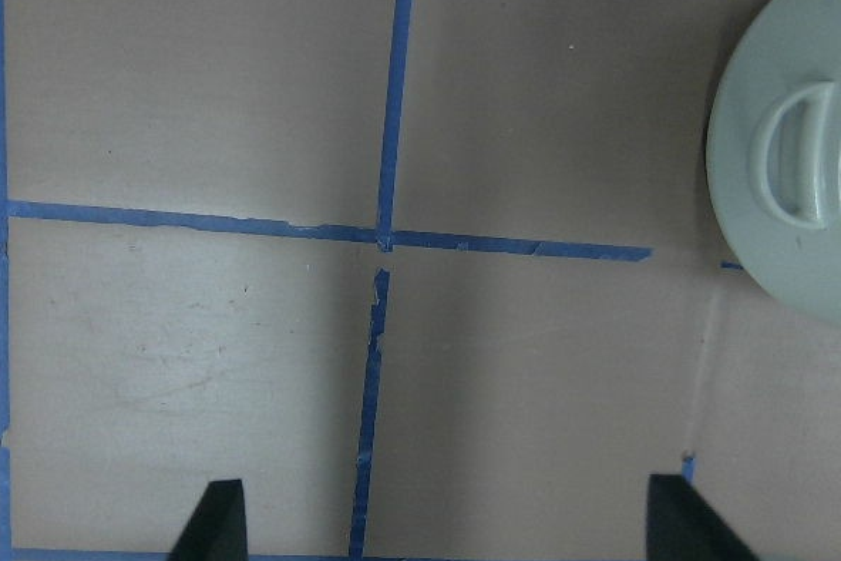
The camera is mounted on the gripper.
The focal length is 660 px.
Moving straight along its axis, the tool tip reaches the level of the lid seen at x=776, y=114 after 17.4 cm.
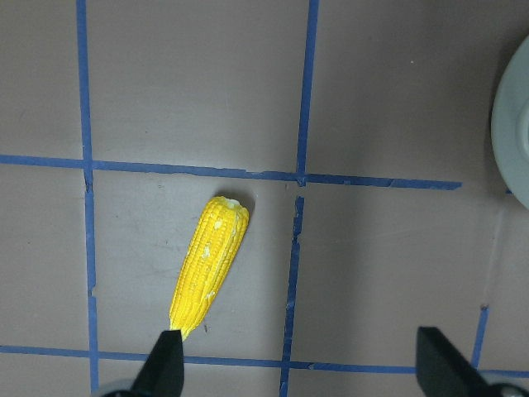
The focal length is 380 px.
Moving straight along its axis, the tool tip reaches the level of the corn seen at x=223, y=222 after 23.8 cm.
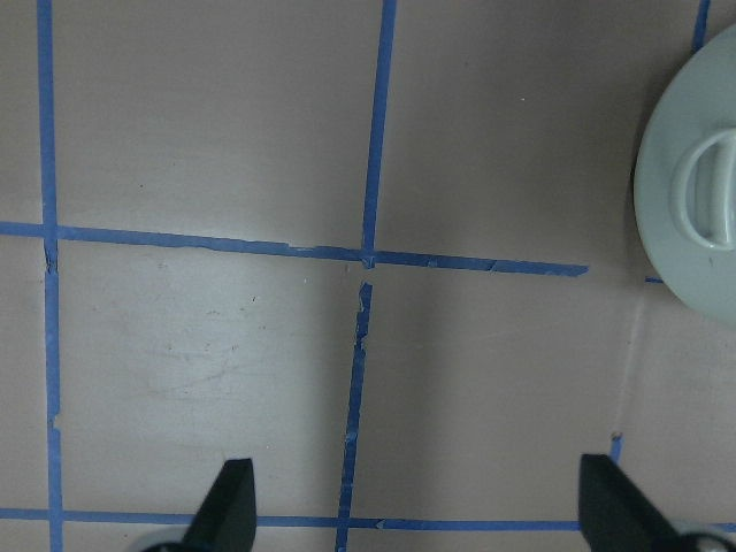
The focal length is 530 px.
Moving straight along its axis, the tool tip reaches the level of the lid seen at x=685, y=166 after 16.6 cm.
